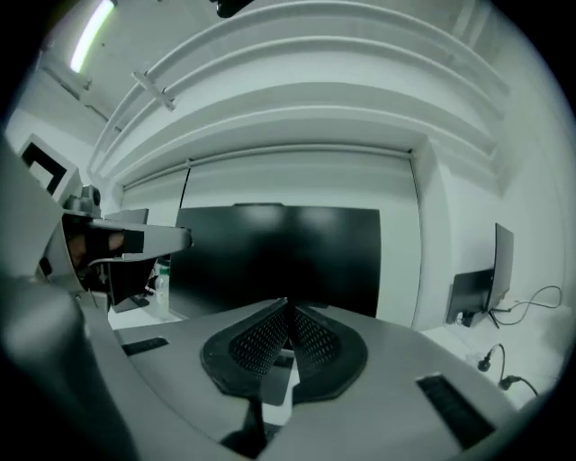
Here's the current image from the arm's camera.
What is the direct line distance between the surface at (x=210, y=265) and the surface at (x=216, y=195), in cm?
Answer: 74.7 cm
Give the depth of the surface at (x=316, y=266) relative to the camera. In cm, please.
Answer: 25.1 cm
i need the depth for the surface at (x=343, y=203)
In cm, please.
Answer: 73.5 cm
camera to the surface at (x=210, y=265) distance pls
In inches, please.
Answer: 11.4 in
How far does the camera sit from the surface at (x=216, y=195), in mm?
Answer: 873 mm
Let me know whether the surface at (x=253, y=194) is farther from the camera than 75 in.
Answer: no
